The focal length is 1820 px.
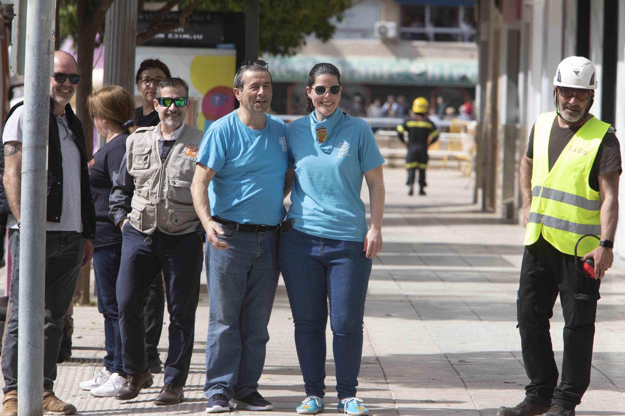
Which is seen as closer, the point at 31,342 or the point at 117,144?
the point at 31,342

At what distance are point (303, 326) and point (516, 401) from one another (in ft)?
4.60

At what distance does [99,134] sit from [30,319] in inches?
123

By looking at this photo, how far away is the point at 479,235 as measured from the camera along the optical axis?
27.7 m

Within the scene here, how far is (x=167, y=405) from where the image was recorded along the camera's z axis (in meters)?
9.91

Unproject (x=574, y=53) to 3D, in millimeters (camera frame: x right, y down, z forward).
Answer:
(3591, -2116, 24906)

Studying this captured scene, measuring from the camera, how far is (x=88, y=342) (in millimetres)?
12914

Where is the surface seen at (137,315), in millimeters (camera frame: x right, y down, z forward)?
(-961, 594, 9984)

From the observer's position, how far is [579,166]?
912 cm

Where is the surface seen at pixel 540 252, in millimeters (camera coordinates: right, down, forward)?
(1179, 233, 9398)

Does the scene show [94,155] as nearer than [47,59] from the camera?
No

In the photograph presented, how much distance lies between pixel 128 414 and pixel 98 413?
0.17 metres

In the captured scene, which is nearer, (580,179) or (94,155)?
(580,179)

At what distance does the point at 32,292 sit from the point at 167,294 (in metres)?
1.55

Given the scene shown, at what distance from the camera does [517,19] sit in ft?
106

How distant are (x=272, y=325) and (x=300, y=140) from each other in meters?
5.28

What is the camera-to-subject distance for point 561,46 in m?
26.8

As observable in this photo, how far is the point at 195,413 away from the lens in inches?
379

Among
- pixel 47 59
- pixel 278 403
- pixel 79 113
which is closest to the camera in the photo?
pixel 47 59

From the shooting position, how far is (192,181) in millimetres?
9578

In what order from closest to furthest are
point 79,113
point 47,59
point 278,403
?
point 47,59
point 278,403
point 79,113

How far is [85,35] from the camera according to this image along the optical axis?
14570 mm

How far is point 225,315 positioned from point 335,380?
1.70m
